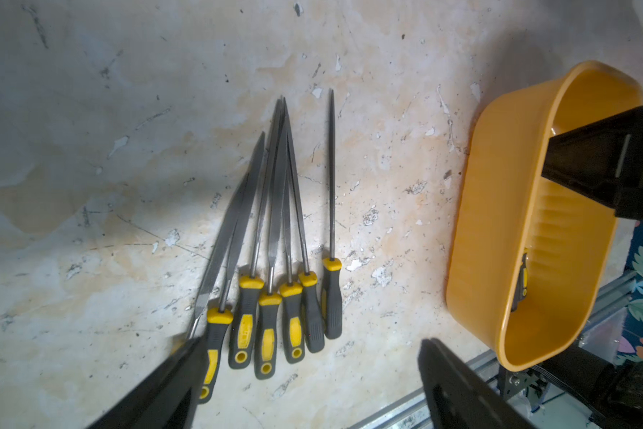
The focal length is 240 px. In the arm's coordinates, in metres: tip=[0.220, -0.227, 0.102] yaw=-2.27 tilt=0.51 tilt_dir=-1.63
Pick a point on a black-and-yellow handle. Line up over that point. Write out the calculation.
Black-and-yellow handle: at (250, 285)
Spot straight below the gripper: (269, 268)
Gap right in the picture ≈ -0.014 m
Gap up in the picture ≈ -0.008 m
Picture right, in the arm's axes = (cos(yaw), sin(yaw)) = (cos(-2.27), sin(-2.27)) = (-0.644, -0.765)
Picture up, in the arm's axes = (-sin(yaw), cos(yaw)) = (0.765, -0.644)
Move = gap right × picture right + gap up × picture up = -0.014 × (-0.644, -0.765) + (-0.008) × (0.765, -0.644) = (0.003, 0.016) m
Goal = tip + move = (0.220, -0.227) + (0.003, 0.016) = (0.223, -0.211) m
Length of the move = √(0.003² + 0.016²) = 0.016 m
Lined up before the move (within 0.02 m)? 0.016 < 0.02, so yes
